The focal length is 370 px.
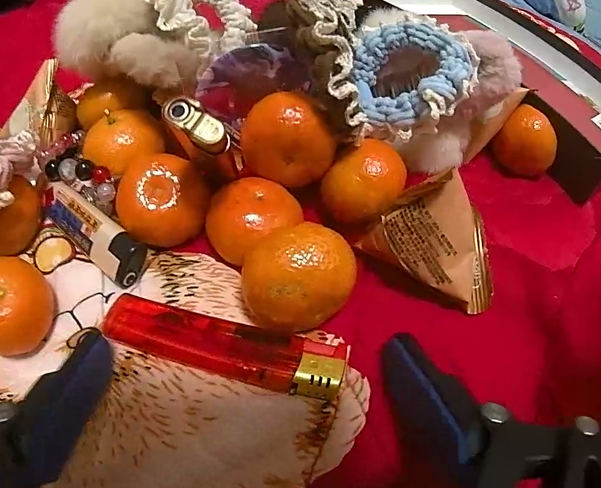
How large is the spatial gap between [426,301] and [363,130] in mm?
70

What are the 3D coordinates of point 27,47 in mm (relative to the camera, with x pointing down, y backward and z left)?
(-211, -268, 281)

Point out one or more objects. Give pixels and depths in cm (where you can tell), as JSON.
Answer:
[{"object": "white lighter", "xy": [102, 235], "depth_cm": 12.8}, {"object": "gold lighter", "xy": [201, 133], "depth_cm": 9.9}, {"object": "red blanket", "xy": [565, 349]}, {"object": "red lighter", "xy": [228, 347], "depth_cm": 11.1}]

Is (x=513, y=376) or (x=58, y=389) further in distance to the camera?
(x=513, y=376)

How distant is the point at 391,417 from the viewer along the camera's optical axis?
4.20 inches

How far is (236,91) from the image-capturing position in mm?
141

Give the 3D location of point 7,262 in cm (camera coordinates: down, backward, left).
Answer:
(0.8, -10.1, 10.4)

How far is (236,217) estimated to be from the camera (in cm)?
13.2

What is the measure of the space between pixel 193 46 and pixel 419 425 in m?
0.153

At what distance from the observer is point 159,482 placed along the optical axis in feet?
0.276

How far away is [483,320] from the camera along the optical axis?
124mm

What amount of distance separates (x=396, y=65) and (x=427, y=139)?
0.125ft

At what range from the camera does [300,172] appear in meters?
0.144

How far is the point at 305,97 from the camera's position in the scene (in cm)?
13.6

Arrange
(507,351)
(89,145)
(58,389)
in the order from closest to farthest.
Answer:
(58,389) → (507,351) → (89,145)

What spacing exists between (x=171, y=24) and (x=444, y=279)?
145mm

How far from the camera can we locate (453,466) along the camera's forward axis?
0.212ft

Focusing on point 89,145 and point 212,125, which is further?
point 89,145
